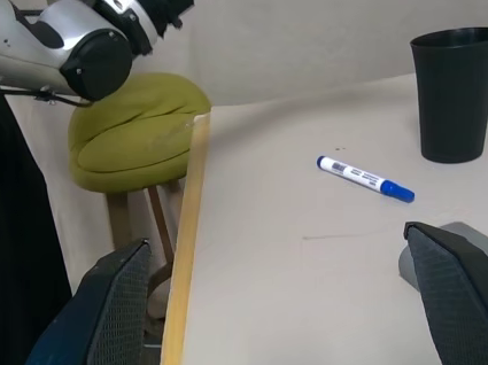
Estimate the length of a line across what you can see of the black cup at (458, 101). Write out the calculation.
Actual size ≈ 13.3 cm
Edges: (458, 29), (458, 162)
Apparent size = 162 - 29 = 133 px
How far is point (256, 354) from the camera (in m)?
0.287
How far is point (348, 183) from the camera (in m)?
0.471
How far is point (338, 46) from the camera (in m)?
1.154
